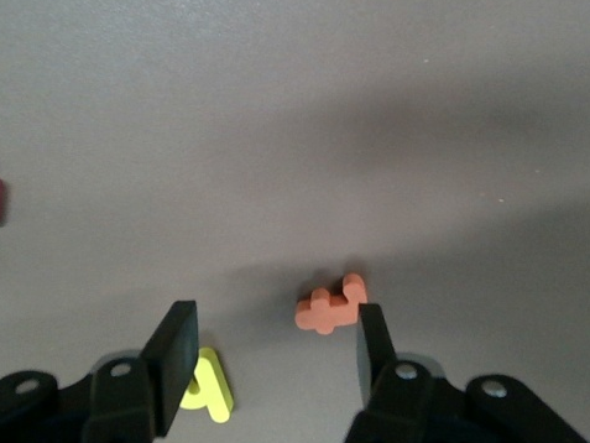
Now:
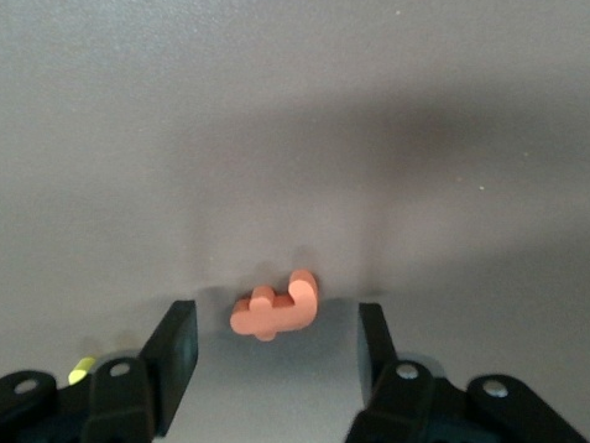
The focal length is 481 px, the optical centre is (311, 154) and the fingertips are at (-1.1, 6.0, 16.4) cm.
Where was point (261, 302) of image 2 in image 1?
[320, 302]
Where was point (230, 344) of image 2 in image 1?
[294, 338]
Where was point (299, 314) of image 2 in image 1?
[352, 311]
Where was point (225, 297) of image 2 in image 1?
[288, 297]
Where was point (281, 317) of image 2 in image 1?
[337, 313]
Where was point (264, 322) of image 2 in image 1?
[323, 318]
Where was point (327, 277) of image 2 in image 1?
[373, 277]
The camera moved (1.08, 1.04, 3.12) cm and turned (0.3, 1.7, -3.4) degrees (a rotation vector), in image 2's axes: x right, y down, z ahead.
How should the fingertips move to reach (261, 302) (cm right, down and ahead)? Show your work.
In image 1: (320, 302)
Lens distortion: small
Without the rotation = (320, 302) rotated by (-0.3, -1.7, 3.4) degrees = (297, 305)
Disparity in x = 297 − 261 = 36 px
Pixels from centre = 297 − 311 = -14 px
Depth = (focal length × move right − pixels from centre × move ahead) / disparity = (481 × 1.08 − (-14) × 3.12) / 36 = (519.48 − (-43.68)) / 36 = 563.16 / 36 = 15.6 cm
Right of the camera = (x − centre x) × depth / focal length = (261 − 311) × 15.6 / 481 = -1.6 cm
Down from the camera = (y − centre y) × depth / focal length = (302 − 154) × 15.6 / 481 = 4.8 cm
Offset = (right, down, depth) − fingertips = (-1.6, 4.8, 15.6) − (-1.1, 6.0, 16.4) = (-0.5, -1.2, -0.8) cm
Between the fingers? maybe
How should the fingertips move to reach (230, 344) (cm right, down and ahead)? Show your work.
In image 1: (294, 338)
Lens distortion: small
Without the rotation = (294, 338) rotated by (-0.3, -1.7, 3.4) degrees = (269, 339)
Disparity in x = 269 − 230 = 39 px
Pixels from centre = 269 − 311 = -42 px
Depth = (focal length × move right − pixels from centre × move ahead) / disparity = (481 × 1.08 − (-42) × 3.12) / 39 = (519.48 − (-131.04)) / 39 = 650.52 / 39 = 16.7 cm
Right of the camera = (x − centre x) × depth / focal length = (230 − 311) × 16.7 / 481 = -2.8 cm
Down from the camera = (y − centre y) × depth / focal length = (344 − 154) × 16.7 / 481 = 6.6 cm
Offset = (right, down, depth) − fingertips = (-2.8, 6.6, 16.7) − (-1.1, 6.0, 16.4) = (-1.7, 0.6, 0.3) cm
Between the fingers? yes
